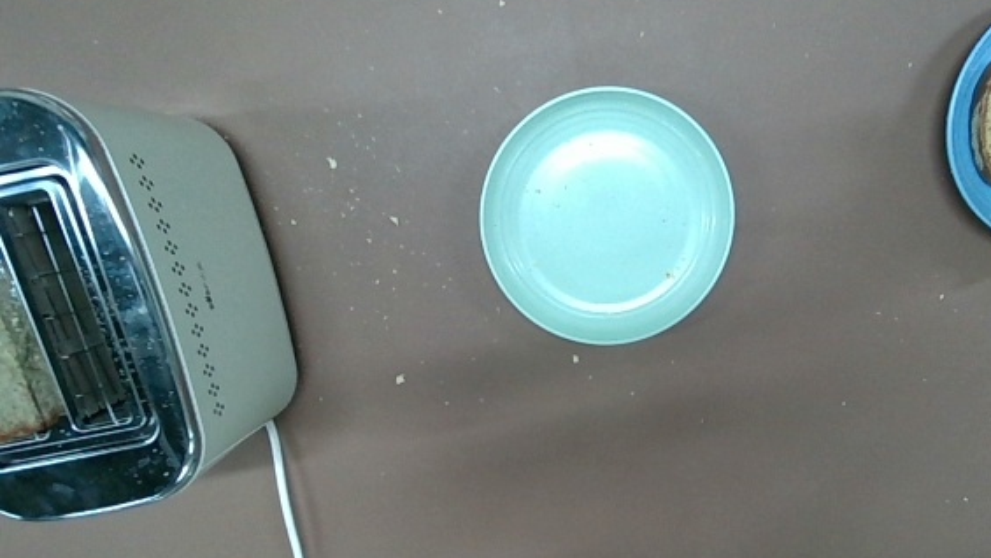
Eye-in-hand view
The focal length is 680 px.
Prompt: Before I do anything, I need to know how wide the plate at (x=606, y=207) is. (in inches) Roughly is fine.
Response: 8

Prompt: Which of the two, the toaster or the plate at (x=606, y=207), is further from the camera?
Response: plate

